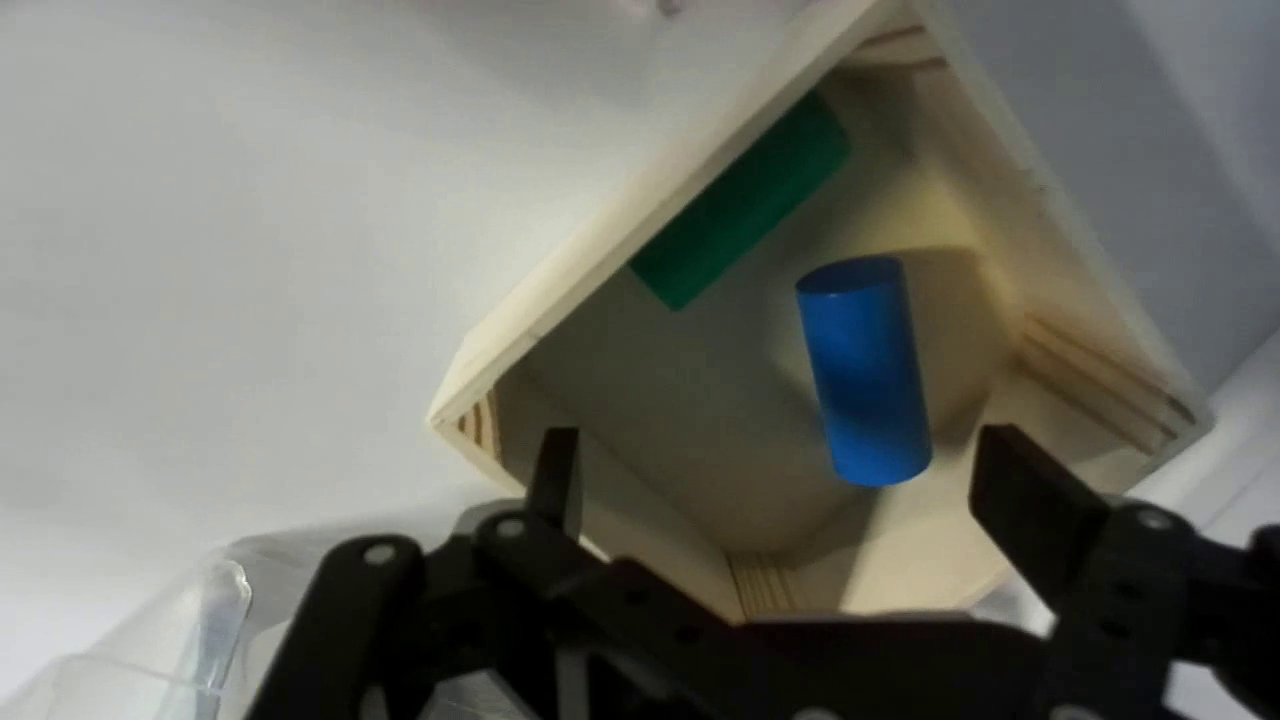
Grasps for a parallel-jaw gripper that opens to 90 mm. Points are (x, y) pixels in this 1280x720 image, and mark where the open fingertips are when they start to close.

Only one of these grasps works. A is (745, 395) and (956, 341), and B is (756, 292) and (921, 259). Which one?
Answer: A

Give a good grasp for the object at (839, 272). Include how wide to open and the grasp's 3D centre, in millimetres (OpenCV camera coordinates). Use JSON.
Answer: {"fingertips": [[769, 380], [929, 339]], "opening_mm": 51, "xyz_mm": [63, -1, 225]}

